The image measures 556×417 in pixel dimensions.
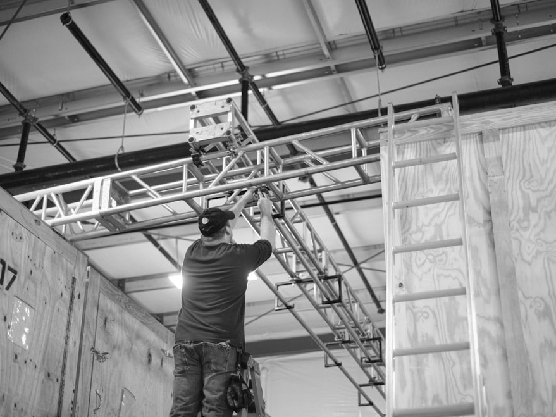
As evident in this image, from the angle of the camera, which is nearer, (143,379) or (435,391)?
(435,391)

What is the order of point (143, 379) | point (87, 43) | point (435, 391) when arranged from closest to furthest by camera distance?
1. point (435, 391)
2. point (143, 379)
3. point (87, 43)

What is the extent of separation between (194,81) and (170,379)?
4.59 m

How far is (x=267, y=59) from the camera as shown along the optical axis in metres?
10.5

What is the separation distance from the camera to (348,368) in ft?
57.9

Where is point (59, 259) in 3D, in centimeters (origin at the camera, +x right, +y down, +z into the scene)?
(-227, 53, 707)

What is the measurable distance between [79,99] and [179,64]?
2.01 meters

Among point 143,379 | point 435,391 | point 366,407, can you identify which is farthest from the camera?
point 366,407

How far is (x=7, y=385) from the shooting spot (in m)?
6.02

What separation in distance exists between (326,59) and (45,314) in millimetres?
5628

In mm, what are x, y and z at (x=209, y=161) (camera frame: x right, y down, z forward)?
(-855, -588, 8446)

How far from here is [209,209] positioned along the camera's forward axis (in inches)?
234

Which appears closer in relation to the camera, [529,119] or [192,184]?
[529,119]

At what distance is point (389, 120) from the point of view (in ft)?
18.9

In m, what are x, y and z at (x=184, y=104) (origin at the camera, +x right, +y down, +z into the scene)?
(-1.51, -1.67, 10.96)

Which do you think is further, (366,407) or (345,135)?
(366,407)

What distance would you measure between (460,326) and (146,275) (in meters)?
12.4

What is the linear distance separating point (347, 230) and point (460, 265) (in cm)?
913

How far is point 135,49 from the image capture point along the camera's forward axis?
10.3m

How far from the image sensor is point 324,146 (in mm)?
10942

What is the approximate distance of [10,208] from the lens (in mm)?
6522

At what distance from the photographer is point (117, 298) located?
25.9 feet

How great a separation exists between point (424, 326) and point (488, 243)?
81cm
